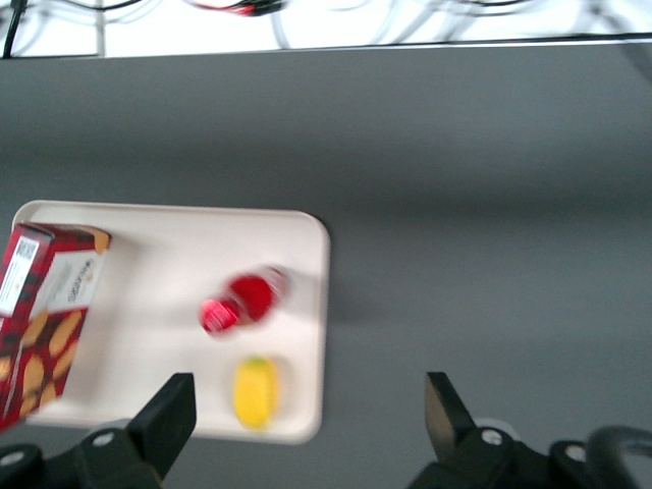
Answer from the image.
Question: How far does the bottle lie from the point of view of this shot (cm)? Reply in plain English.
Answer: Depth: 37.6 centimetres.

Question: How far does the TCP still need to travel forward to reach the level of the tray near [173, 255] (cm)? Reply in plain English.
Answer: 31.8 centimetres more.

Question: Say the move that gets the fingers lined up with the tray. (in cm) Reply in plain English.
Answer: Jog 18.1 centimetres left and 0.0 centimetres up.

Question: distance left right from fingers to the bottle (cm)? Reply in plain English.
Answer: Just about 7.0 centimetres left.

